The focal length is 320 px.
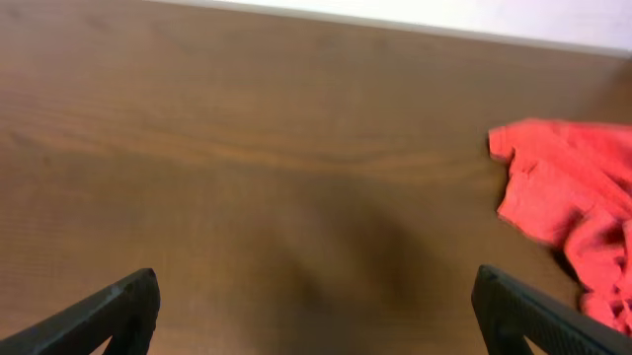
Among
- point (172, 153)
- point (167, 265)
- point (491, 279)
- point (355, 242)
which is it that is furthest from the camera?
point (172, 153)

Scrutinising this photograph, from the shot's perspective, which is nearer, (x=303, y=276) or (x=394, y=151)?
(x=303, y=276)

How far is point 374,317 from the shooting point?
23.4 centimetres

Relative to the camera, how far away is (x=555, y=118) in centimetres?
41.4

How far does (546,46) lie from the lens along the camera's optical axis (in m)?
0.546

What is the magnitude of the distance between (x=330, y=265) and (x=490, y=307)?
176 mm

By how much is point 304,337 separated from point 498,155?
287 millimetres

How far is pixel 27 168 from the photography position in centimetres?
28.4

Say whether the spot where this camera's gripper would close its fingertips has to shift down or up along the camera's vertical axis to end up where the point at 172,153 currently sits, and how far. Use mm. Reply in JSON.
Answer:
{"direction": "up", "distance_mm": 57}

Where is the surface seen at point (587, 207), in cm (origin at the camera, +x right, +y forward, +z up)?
(27.7, 32.1, -3.2)

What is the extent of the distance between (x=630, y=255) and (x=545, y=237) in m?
0.066

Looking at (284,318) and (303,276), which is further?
(303,276)

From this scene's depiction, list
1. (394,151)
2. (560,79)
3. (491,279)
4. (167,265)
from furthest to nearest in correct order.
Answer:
1. (560,79)
2. (394,151)
3. (167,265)
4. (491,279)

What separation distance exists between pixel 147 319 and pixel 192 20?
49.1 cm

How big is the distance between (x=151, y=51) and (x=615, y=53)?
75.2cm

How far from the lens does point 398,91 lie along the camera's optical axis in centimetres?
41.7

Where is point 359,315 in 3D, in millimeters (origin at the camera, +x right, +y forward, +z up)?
(34, 234, -102)

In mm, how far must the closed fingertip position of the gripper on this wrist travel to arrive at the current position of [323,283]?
159

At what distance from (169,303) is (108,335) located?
170 mm

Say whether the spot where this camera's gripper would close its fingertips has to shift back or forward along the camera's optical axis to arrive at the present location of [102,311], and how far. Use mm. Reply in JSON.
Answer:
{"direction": "back", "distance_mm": 24}

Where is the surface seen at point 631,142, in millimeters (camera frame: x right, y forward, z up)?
(366, 365, 39)

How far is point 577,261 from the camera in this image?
10.96 inches

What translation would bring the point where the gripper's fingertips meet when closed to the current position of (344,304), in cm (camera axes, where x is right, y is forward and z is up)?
(2.3, 14.3, -6.0)

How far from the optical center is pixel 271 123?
1.157 ft

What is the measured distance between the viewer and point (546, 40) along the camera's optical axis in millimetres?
541

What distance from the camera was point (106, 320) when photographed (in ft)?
0.236

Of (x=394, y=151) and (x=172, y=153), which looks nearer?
(x=172, y=153)
